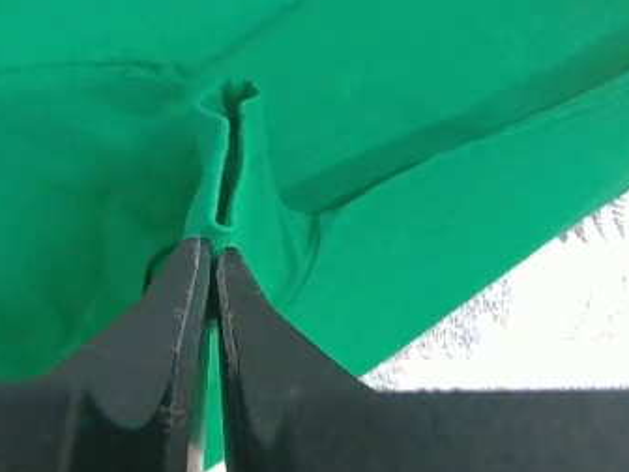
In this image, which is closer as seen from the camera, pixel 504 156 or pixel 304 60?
pixel 304 60

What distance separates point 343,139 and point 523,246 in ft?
0.38

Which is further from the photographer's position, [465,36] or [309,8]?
[465,36]

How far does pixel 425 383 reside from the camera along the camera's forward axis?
38.1 cm

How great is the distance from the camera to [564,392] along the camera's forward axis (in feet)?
0.12

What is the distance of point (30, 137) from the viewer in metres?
0.30

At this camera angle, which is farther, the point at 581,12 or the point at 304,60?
the point at 581,12

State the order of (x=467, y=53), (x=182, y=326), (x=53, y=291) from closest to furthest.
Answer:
(x=182, y=326)
(x=53, y=291)
(x=467, y=53)

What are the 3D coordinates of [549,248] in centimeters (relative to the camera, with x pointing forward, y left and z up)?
(41.6, -12.5, -0.6)

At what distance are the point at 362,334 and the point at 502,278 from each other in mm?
88

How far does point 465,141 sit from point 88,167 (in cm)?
19.7

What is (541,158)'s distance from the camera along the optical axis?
41.0 cm

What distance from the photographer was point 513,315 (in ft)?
1.32

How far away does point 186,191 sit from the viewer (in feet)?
1.06

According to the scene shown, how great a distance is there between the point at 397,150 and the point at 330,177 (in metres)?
0.04

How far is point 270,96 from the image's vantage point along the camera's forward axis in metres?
0.35

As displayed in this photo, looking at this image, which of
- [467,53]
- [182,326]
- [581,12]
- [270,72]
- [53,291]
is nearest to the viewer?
[182,326]

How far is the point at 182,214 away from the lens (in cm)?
32.2

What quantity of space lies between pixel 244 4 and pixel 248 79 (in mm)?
37

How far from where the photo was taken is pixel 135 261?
0.32 metres

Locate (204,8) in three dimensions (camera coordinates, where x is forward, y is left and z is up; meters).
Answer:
(0.340, 0.052, 0.108)

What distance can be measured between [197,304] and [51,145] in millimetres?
225

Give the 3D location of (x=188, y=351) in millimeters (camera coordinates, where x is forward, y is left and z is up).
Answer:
(94, 16, -15)
